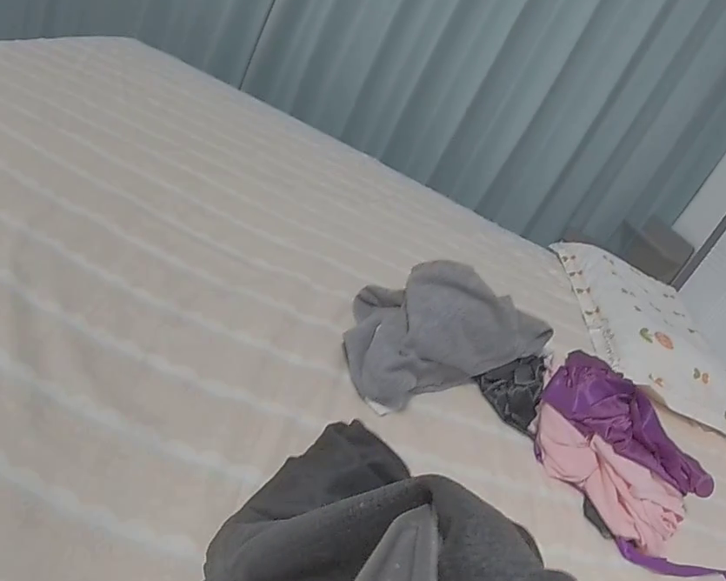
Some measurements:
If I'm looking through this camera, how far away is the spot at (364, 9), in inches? 54.4 inches from the camera.
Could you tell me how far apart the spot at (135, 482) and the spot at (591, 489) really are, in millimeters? Around 468 millimeters, point to point.
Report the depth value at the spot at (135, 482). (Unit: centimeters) About 30.3 centimeters from the camera.
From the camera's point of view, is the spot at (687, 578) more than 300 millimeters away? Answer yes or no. yes
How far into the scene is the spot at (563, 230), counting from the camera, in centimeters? Roughly 161.0 centimeters from the viewpoint.
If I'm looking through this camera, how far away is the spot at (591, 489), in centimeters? Around 45.8 centimeters.
